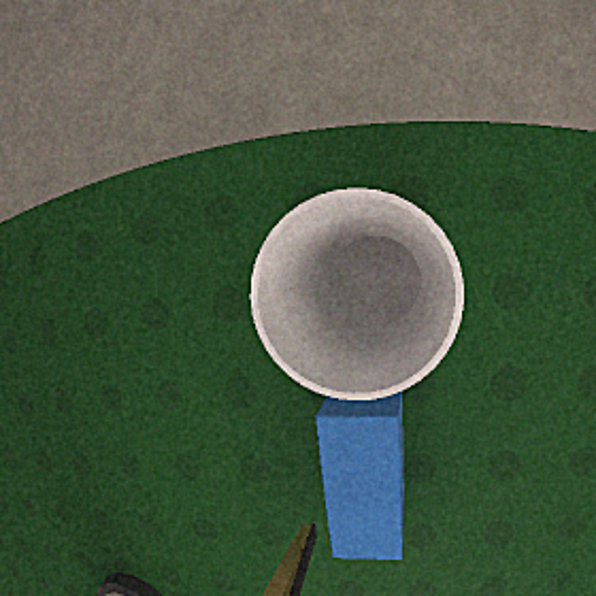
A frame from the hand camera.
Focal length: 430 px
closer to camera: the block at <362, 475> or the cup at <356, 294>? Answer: The block, I think.
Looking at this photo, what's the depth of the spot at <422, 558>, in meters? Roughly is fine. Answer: 0.26 meters from the camera.
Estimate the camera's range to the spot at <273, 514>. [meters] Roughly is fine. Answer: The spot at <273, 514> sits about 0.28 meters away.
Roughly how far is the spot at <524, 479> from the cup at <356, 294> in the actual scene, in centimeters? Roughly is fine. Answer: That's roughly 16 centimeters.
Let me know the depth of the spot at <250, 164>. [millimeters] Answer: It's about 257 millimeters away.
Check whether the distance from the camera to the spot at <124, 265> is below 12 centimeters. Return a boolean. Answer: False
